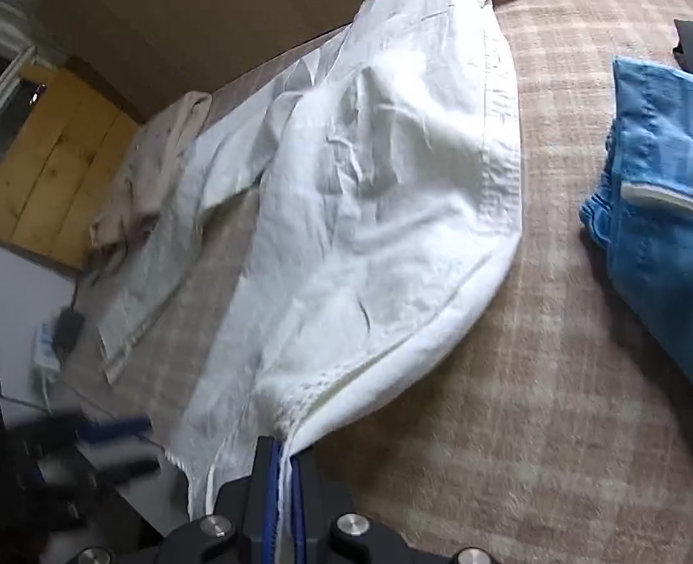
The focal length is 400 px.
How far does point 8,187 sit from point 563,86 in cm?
87.4

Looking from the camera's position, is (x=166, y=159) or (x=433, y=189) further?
(x=166, y=159)

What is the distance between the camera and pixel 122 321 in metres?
0.456

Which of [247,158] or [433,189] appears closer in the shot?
[433,189]

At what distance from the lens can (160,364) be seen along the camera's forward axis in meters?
0.384

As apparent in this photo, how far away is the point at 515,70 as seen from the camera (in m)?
0.284

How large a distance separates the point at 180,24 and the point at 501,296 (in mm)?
609

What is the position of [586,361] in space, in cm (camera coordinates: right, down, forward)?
(13.3, 3.7, 18.5)

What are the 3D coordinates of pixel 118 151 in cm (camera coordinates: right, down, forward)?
(-47.0, -30.1, 72.0)

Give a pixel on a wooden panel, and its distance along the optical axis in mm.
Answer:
(52, 174), 618 mm

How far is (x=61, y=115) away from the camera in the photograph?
0.623 meters

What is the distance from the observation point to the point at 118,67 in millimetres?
595

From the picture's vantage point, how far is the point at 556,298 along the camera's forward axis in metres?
0.208

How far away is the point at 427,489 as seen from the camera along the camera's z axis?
202mm

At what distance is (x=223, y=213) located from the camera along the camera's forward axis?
422mm

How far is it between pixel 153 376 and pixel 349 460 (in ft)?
0.855

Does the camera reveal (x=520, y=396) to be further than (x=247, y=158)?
No

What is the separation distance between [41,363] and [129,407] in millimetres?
359
